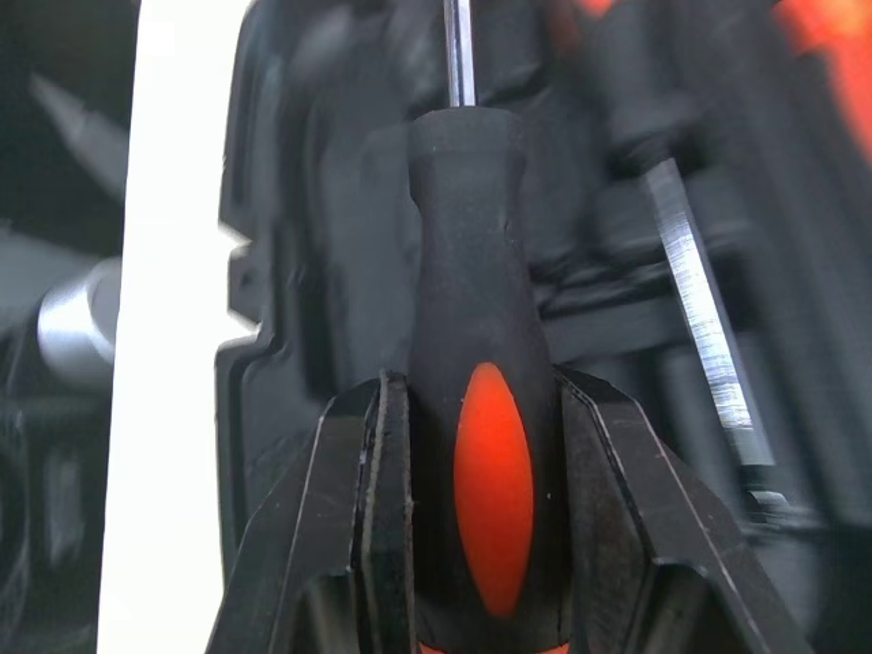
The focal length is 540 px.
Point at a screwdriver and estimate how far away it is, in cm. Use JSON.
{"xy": [488, 469], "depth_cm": 7.4}
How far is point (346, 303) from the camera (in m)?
0.147
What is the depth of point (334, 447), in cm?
6.7
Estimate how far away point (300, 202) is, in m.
0.159
